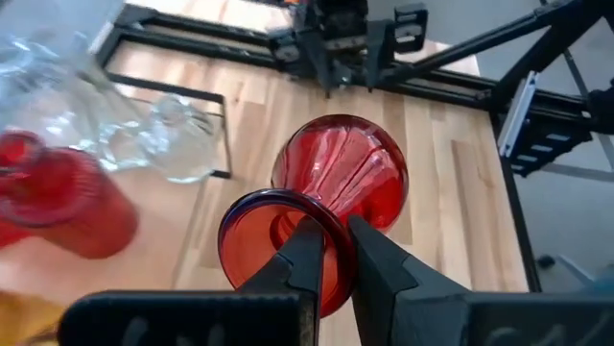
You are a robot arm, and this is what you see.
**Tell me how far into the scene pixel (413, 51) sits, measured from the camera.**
15.2 inches

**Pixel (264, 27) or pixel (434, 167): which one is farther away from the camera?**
Pixel (264, 27)

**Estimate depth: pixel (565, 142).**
26.4 inches

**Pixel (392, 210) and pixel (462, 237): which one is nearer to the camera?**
Pixel (392, 210)

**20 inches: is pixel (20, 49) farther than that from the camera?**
No

